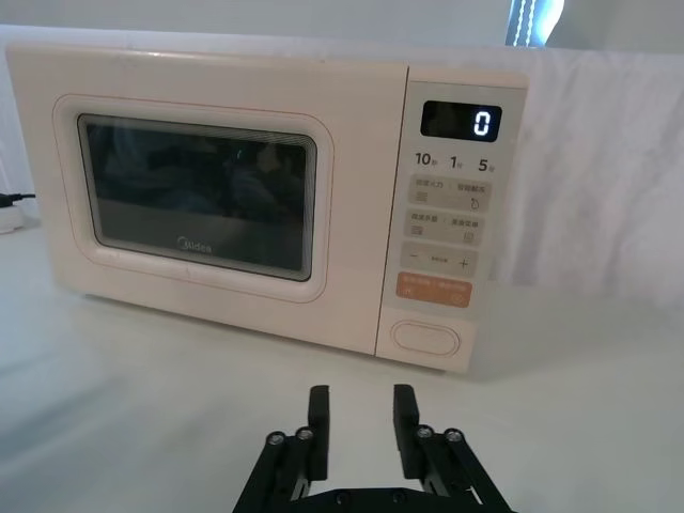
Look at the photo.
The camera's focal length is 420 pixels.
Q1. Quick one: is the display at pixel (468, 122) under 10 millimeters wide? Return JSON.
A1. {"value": false}

